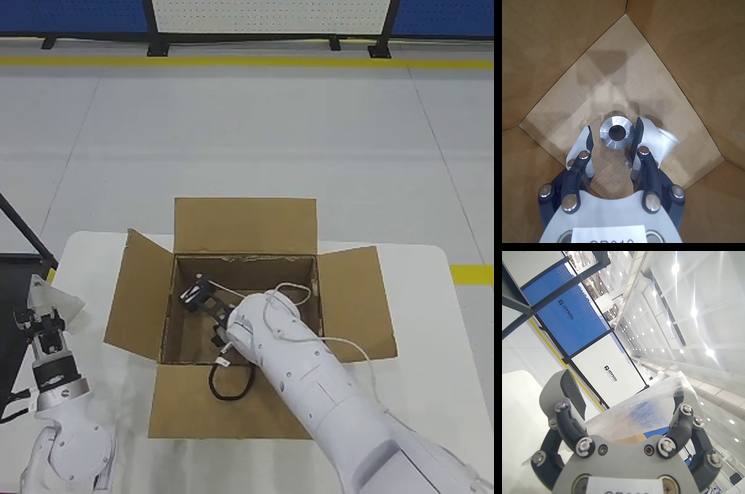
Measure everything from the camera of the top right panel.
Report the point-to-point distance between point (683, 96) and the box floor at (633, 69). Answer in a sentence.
The real-world distance between point (683, 96) and the box floor at (633, 69) is approximately 3.2 inches.
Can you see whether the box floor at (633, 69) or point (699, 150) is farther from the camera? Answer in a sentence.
Of the pair the box floor at (633, 69) and point (699, 150), the one farther out is point (699, 150).
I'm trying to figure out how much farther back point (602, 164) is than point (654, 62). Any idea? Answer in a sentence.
The depth offset of point (602, 164) relative to point (654, 62) is 1.4 inches.
